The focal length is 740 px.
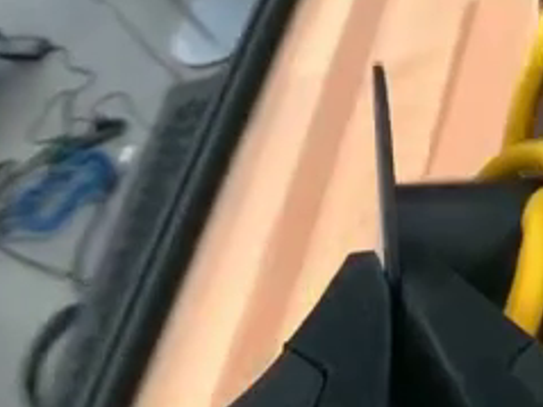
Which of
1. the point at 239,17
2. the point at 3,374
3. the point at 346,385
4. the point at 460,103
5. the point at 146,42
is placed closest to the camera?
the point at 346,385

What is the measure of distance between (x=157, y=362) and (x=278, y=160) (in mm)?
135

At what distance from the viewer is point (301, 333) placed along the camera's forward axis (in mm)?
77

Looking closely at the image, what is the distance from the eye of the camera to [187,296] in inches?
16.83

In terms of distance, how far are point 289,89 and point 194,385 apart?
0.196 metres

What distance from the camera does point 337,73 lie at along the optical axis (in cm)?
46.0

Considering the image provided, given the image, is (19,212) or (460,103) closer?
(460,103)

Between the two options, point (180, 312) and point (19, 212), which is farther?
point (19, 212)

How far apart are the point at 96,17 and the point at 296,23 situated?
2.198 m

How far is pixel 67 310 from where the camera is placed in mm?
1752

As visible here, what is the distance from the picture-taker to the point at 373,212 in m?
0.383

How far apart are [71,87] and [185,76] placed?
20.15 inches

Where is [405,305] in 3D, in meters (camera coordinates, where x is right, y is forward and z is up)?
(0.016, 0.085, -0.012)

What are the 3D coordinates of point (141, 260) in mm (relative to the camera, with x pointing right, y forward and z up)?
(-74, 438, -32)

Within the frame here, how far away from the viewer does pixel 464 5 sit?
42.7cm

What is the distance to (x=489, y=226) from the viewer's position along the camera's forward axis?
0.112 meters

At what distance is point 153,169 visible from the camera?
832 mm

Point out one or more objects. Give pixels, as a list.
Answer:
- yellow cord [537, 230]
